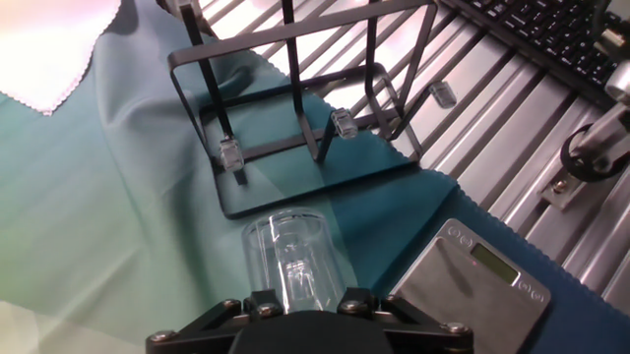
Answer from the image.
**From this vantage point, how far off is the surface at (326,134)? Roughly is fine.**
approximately 35 cm

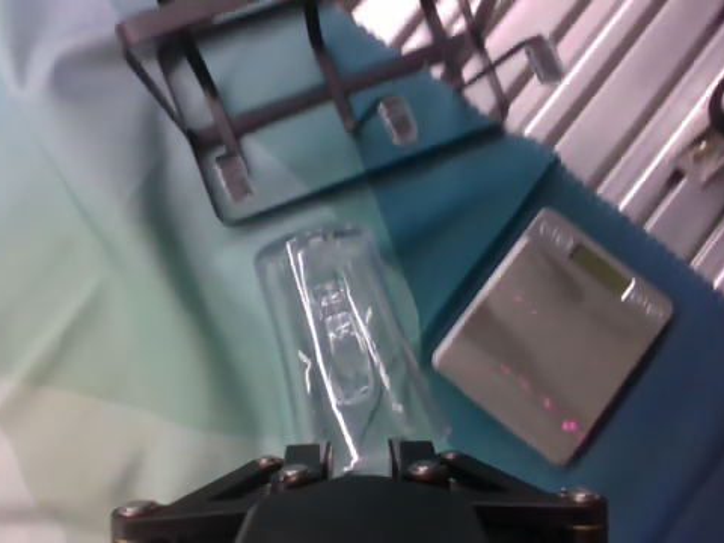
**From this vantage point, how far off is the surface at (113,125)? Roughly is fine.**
approximately 43 cm

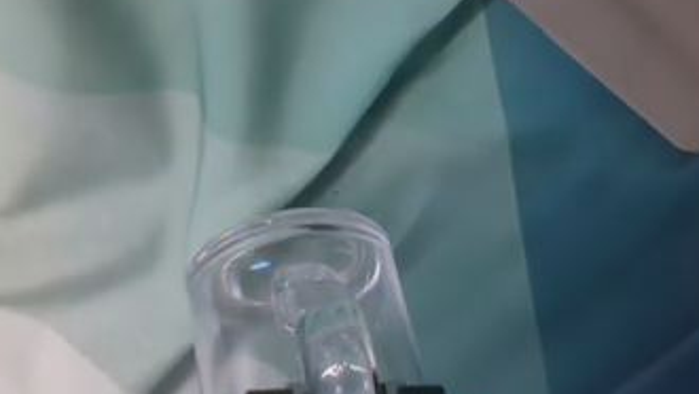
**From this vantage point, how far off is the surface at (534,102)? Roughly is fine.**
approximately 34 cm

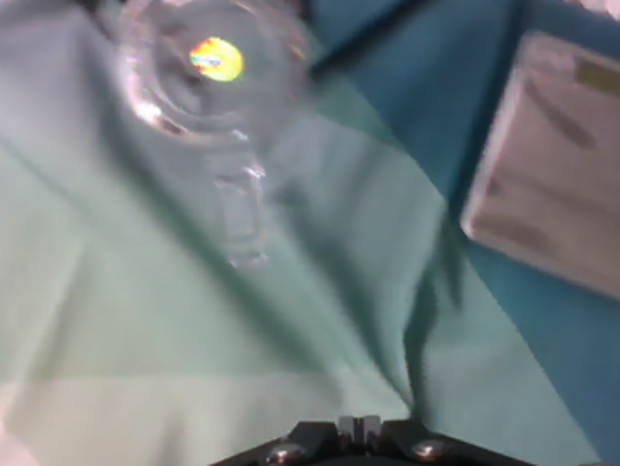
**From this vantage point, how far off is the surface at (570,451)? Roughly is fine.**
approximately 40 cm

